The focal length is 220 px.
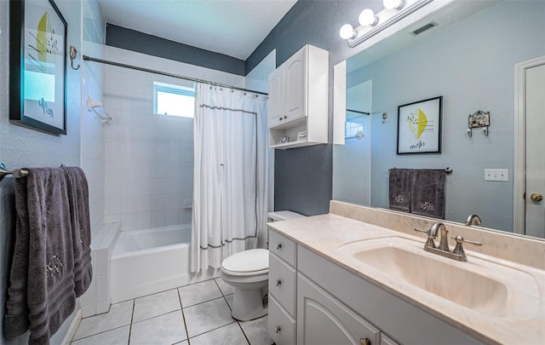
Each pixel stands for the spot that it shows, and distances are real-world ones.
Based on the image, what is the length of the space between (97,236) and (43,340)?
1364 millimetres

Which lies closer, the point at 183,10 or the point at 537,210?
the point at 537,210

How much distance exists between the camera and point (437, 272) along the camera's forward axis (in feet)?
2.74

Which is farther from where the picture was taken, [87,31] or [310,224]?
[87,31]

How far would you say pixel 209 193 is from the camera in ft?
6.98

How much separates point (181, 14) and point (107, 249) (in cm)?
227

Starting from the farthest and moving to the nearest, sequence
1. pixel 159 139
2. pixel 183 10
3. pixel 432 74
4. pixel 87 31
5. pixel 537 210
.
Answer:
pixel 159 139, pixel 183 10, pixel 87 31, pixel 432 74, pixel 537 210

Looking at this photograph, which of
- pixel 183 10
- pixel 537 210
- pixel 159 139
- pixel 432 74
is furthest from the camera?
pixel 159 139

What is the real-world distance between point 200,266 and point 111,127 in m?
1.80

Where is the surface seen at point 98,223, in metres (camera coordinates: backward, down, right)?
(-2.08, 0.49, -1.67)

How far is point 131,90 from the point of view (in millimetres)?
2479

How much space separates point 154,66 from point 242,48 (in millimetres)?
1095

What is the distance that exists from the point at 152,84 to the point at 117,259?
1925mm

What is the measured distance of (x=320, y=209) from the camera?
5.84ft

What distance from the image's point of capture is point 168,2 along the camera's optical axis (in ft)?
6.67

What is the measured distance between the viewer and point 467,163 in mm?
938

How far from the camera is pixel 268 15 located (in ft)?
7.22

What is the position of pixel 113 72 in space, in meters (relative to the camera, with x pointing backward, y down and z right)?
(-2.39, -1.10, -1.75)

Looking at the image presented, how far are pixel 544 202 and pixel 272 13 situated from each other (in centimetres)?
240

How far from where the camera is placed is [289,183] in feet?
7.13

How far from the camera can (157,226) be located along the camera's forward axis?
2625mm

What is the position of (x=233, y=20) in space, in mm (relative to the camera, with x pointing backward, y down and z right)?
(-2260, -1588, -404)

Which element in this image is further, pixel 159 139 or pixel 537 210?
pixel 159 139
